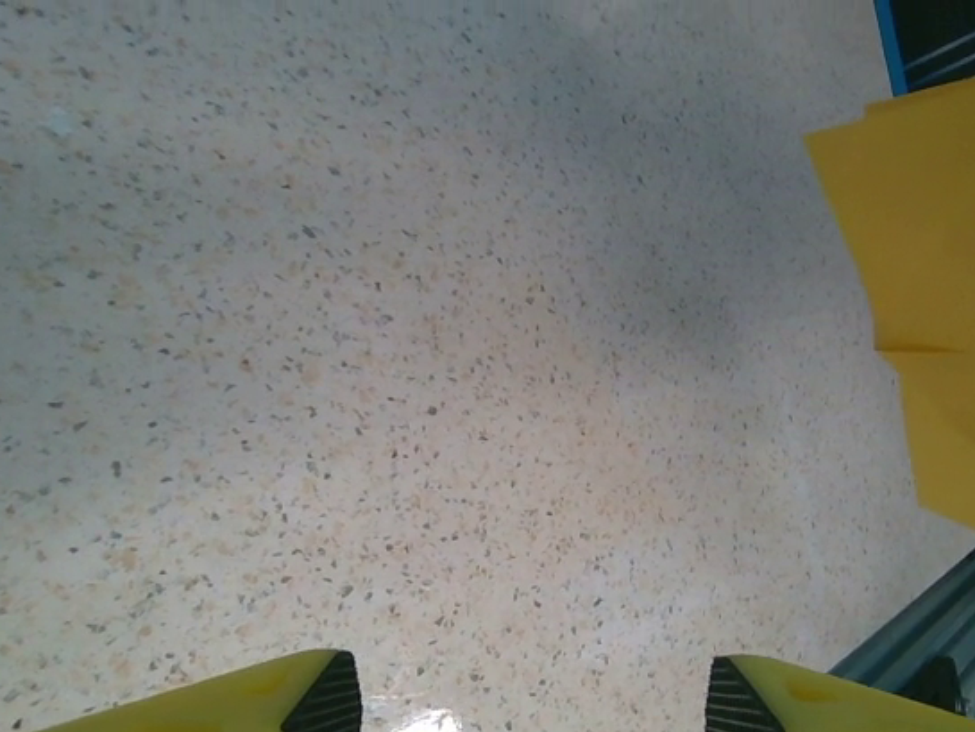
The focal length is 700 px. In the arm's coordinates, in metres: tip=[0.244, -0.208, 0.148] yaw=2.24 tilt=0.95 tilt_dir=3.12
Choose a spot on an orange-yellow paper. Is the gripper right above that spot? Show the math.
Orange-yellow paper: pixel (956, 188)
Spot straight below the gripper: (209, 623)
Gap right in the image ≈ 0.186 m
Gap up in the image ≈ 0.143 m
Image right, in the arm's axes = (cos(yaw), sin(yaw)) = (cos(2.24), sin(2.24)) = (-0.620, 0.784)
Image up, in the arm's axes = (-sin(yaw), cos(yaw)) = (-0.784, -0.620)
Move = gap right × image right + gap up × image up = 0.186 × (-0.620, 0.784) + 0.143 × (-0.784, -0.620) = (-0.227, 0.057) m
Target = tip + move = (0.244, -0.208) + (-0.227, 0.057) = (0.017, -0.151) m
Length of the move = √((-0.227)² + 0.057²) = 0.234 m
Lined up (within 0.02 m)? 0.234 ≥ 0.02, so no
